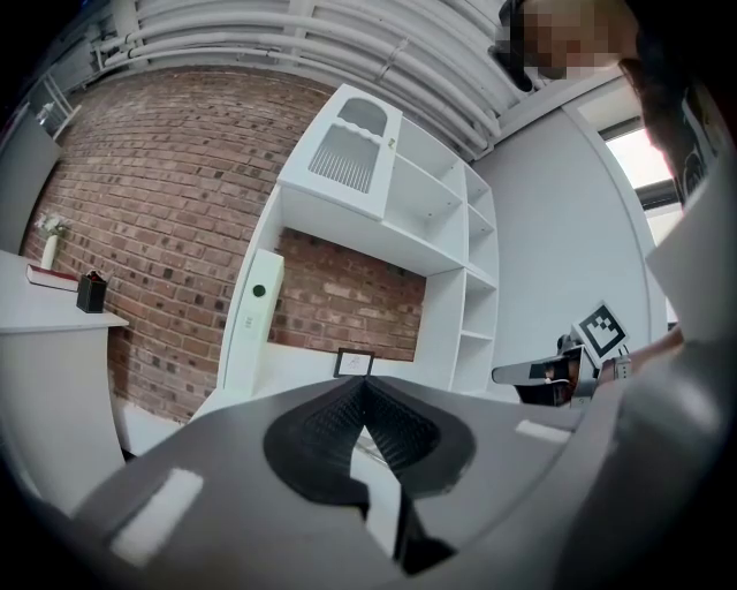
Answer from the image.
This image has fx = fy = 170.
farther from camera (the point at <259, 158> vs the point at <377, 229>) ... the point at <259, 158>
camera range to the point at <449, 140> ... 132 centimetres
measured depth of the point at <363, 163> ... 48 centimetres
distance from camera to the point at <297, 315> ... 66 centimetres
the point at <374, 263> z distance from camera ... 83 centimetres
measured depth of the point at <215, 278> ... 55 centimetres
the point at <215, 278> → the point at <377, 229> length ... 62 centimetres
